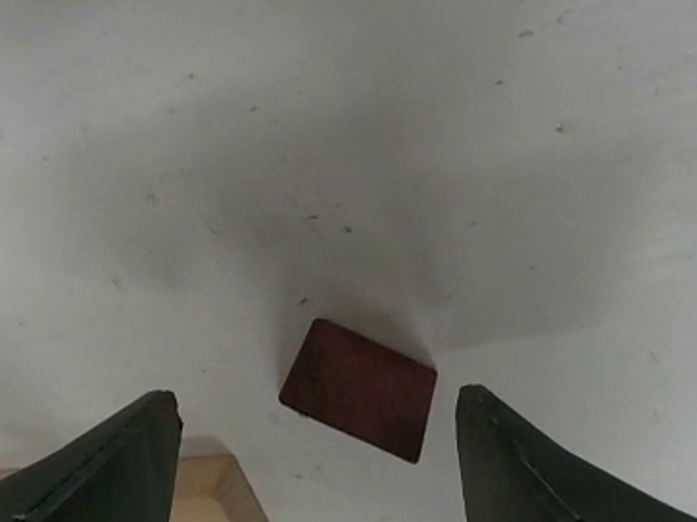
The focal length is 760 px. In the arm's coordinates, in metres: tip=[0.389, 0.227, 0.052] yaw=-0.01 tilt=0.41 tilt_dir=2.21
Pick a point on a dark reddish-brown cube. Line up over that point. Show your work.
Dark reddish-brown cube: pixel (360, 386)
Where the gripper would land: (318, 400)
Gap right in the picture: about 0.007 m
Gap up in the picture: about -0.001 m
Picture right, in the arm's axes = (cos(yaw), sin(yaw)) = (cos(-0.01), sin(-0.01)) = (1.000, -0.010)
Picture up, in the arm's axes = (-sin(yaw), cos(yaw)) = (0.010, 1.000)
Move = gap right * picture right + gap up * picture up = 0.007 * (1.000, -0.010) + (-0.001) * (0.010, 1.000) = (0.007, -0.001) m
Goal = tip + move = (0.389, 0.227) + (0.007, -0.001) = (0.396, 0.226) m
Length of the move = sqrt(0.007^2 + (-0.001)^2) = 0.007 m
Lined up already (within 0.02 m)? 0.007 < 0.02, so yes
